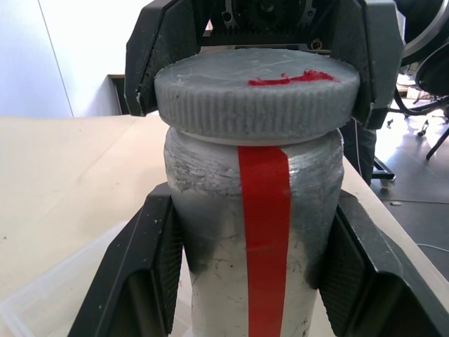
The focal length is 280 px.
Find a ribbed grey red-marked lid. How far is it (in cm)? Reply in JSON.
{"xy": [220, 95], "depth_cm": 5.3}
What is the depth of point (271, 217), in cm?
6.1
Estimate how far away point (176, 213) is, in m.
0.074
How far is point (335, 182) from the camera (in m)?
0.063
